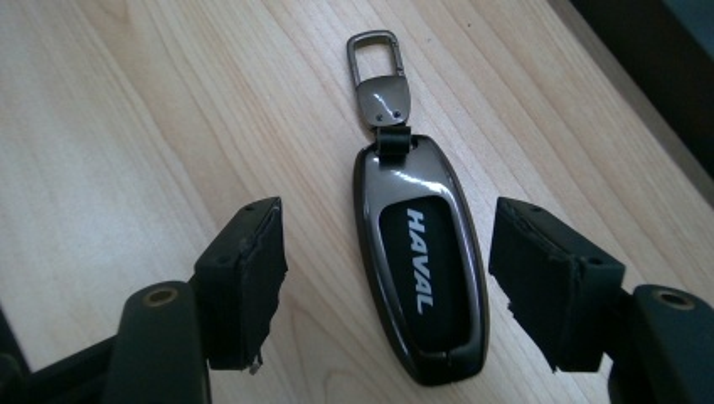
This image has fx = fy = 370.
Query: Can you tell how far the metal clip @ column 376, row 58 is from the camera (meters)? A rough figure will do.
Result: 0.15 m
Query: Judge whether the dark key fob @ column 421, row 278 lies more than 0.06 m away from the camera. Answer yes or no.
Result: Yes
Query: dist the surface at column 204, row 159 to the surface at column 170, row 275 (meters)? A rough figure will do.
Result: 0.05 m
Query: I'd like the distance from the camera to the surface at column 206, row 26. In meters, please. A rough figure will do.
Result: 0.16 m
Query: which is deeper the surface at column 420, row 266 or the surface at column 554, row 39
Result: The surface at column 554, row 39
